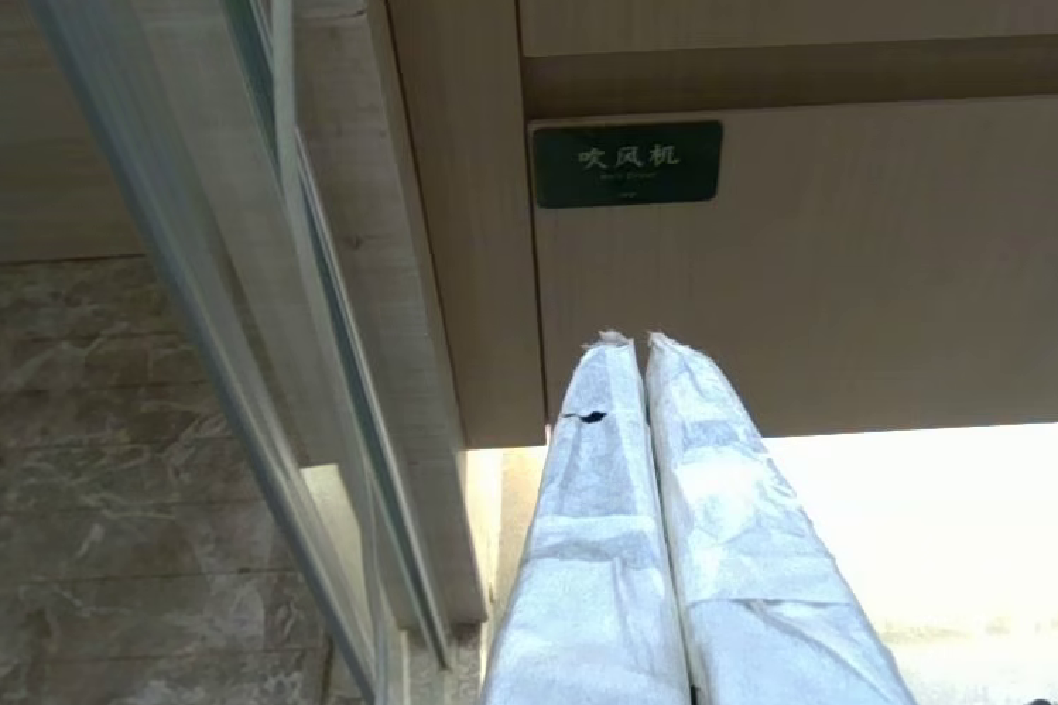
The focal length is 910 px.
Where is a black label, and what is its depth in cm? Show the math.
Position in the image: (626, 163)
Edges: (531, 168), (719, 161)
Apparent span = √((719 - 531)² + (168 - 161)²) = 188 px
Actual span ≈ 10.1 cm
Distance from the camera = focal length · actual span / apparent span = 910 · 10.1 / 188 = 48.9 cm
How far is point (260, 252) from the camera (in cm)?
30.3
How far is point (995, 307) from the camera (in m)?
0.579
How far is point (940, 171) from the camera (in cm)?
50.4
